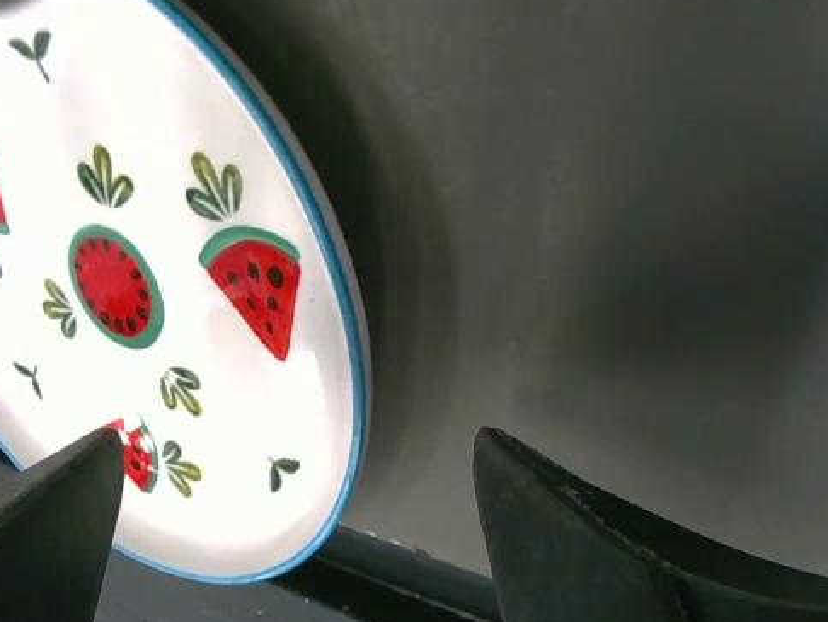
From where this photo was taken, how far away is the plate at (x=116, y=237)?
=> 19.9 cm or so.
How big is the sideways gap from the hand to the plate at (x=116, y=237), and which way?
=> That's 5.5 cm left.
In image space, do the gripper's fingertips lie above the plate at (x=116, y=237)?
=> No.
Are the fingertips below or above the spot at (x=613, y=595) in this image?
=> The fingertips appear above the spot at (x=613, y=595) in the image.
